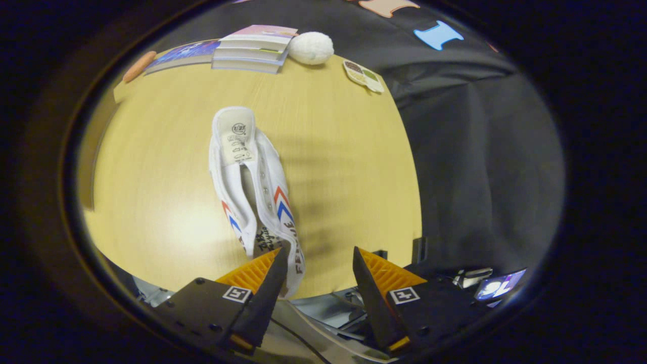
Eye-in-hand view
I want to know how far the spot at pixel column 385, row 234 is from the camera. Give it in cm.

Its depth is about 34.9 centimetres.

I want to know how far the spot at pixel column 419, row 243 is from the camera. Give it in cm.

Its depth is about 38.0 centimetres.

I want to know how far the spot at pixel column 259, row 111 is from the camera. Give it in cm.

Its depth is about 25.2 centimetres.

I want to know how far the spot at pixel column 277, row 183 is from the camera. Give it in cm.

Its depth is about 20.2 centimetres.

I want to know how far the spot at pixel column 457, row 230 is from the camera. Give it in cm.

Its depth is about 60.4 centimetres.

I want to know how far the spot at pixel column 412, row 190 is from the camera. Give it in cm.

Its depth is about 43.6 centimetres.

